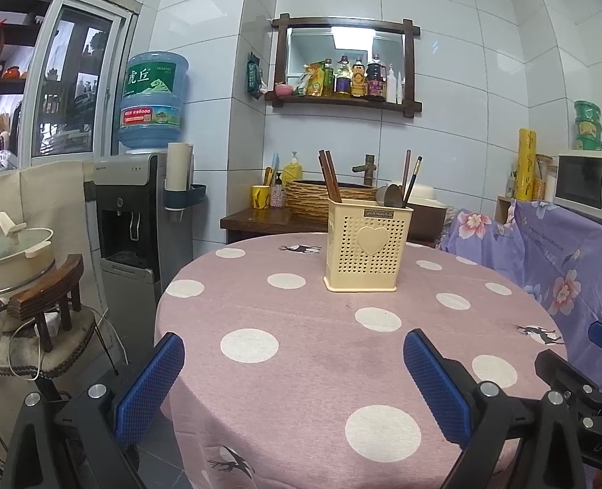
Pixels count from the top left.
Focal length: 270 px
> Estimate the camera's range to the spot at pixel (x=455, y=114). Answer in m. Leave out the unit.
1.128
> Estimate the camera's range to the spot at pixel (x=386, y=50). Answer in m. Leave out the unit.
1.110
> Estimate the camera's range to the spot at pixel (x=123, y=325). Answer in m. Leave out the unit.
0.980
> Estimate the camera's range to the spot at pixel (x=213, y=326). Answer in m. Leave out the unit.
0.341
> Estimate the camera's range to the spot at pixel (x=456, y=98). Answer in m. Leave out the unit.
1.099
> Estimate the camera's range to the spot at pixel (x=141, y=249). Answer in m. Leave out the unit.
0.878
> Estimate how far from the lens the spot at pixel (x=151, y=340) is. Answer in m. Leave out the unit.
0.964
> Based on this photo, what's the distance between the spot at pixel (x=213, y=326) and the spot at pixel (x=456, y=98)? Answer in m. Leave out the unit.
1.481
